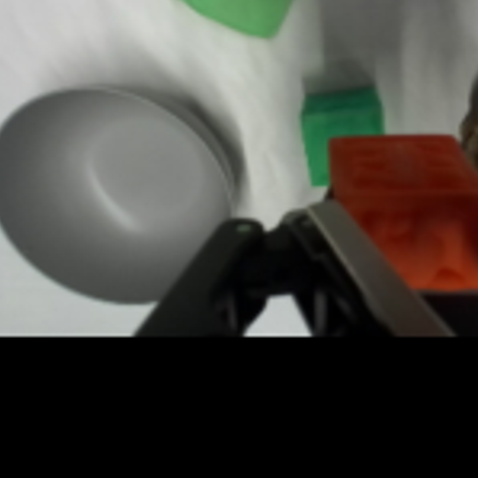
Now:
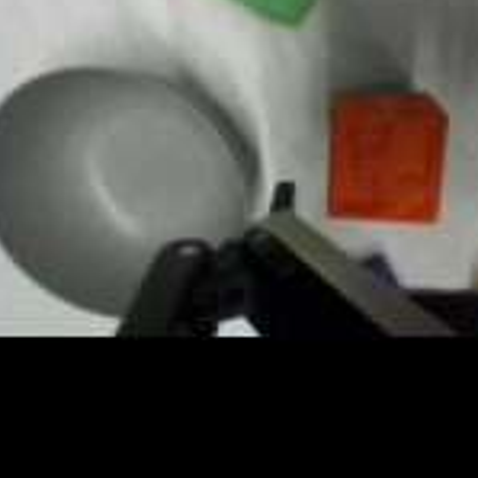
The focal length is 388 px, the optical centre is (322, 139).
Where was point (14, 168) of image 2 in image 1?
[20, 176]
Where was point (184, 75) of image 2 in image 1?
[171, 85]
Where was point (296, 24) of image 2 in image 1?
[271, 36]
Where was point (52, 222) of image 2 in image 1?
[58, 221]
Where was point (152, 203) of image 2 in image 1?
[147, 200]
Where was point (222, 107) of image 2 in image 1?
[207, 112]
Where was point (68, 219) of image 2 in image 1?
[72, 218]
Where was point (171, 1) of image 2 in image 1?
[155, 18]
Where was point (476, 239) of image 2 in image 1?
hidden
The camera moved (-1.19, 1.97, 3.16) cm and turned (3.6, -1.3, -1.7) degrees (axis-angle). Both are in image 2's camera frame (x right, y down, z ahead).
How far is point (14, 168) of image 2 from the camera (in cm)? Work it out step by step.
Match in image 1: (20, 176)
Lens distortion: small
With the camera's turn undone = (20, 176) rotated by (-3.6, 1.3, 1.7) degrees = (30, 191)
Parallax in y = 191 − 168 = 23 px
Pixels from centre = 191 − 139 = 52 px
Depth = (focal length × move down − pixels from centre × move ahead) / parallax = (388 × 1.97 − 52 × 3.16) / 23 = (764.36 − 164.32) / 23 = 600.04 / 23 = 26.1 cm
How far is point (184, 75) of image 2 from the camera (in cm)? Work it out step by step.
Match in image 1: (171, 85)
Lens distortion: small
With the camera's turn undone = (171, 85) rotated by (-3.6, 1.3, 1.7) degrees = (183, 106)
Parallax in y = 106 − 75 = 31 px
Pixels from centre = 106 − 139 = -33 px
Depth = (focal length × move down − pixels from centre × move ahead) / parallax = (388 × 1.97 − (-33) × 3.16) / 31 = (764.36 − (-104.28)) / 31 = 868.64 / 31 = 28.0 cm
